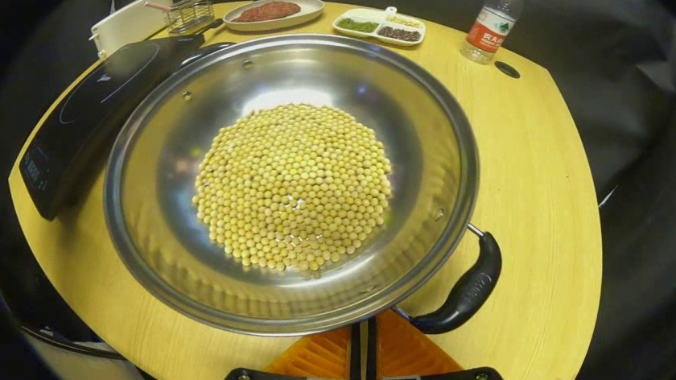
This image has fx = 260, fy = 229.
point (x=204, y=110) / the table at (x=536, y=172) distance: 35.1 centimeters
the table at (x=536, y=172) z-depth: 23.4 centimeters
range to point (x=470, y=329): 14.9 centimeters
